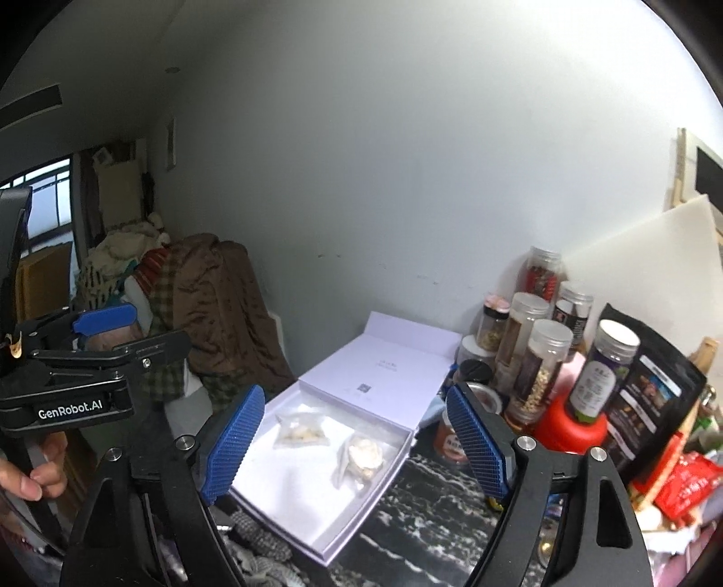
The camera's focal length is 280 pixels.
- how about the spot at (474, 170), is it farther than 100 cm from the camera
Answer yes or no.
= No
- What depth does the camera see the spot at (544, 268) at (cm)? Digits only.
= 37.0
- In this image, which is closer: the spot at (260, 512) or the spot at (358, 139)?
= spot at (260, 512)
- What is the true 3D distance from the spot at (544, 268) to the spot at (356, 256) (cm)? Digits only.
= 43.6
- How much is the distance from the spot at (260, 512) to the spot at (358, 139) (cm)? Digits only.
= 71.6
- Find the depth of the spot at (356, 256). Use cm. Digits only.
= 67.9
